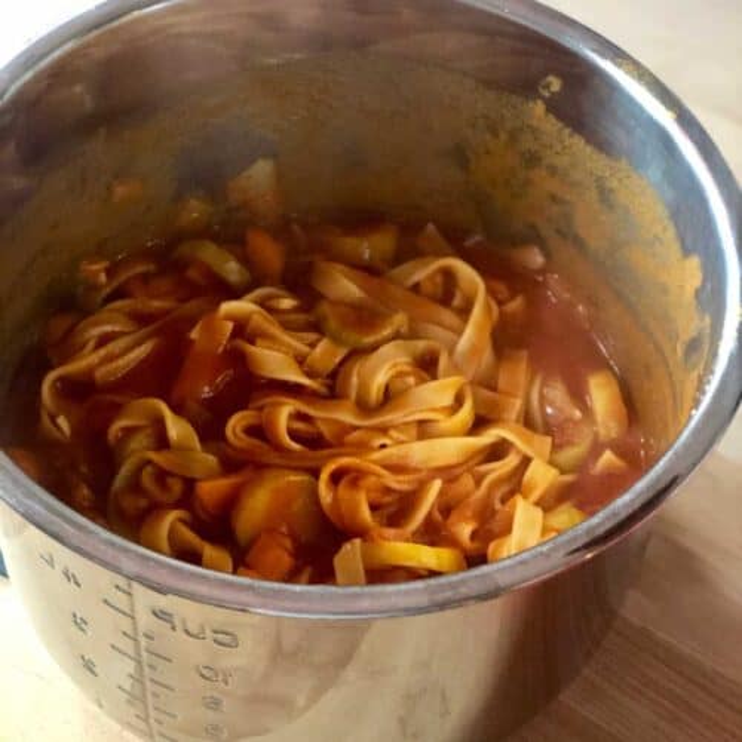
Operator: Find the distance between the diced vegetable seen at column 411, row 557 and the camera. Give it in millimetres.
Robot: 600 millimetres
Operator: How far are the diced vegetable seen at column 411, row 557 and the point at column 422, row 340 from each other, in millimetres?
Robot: 122 millimetres
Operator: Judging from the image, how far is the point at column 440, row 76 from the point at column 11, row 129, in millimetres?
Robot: 153 millimetres
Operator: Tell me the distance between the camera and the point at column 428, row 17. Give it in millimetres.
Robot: 656 millimetres
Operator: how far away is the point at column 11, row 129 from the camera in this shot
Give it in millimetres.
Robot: 615 millimetres
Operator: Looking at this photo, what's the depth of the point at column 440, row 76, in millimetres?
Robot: 679 millimetres
